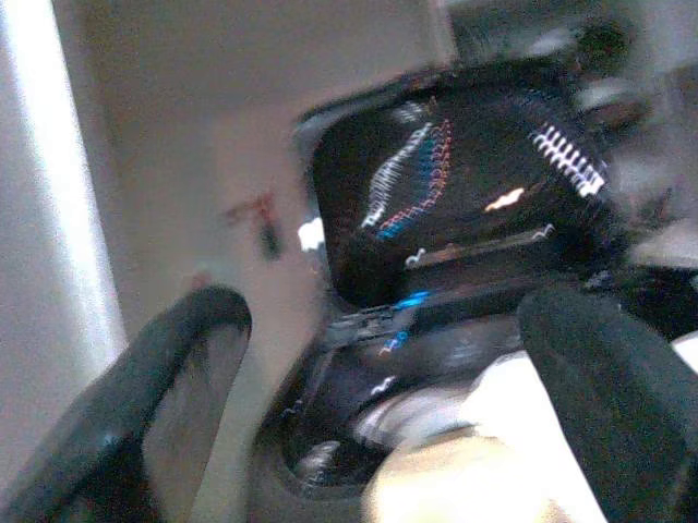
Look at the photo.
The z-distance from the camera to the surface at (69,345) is 287 millimetres.
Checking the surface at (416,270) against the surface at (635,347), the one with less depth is the surface at (635,347).
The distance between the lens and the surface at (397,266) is 704 millimetres.
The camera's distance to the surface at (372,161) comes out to 728 millimetres.
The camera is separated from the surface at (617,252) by 701 millimetres.
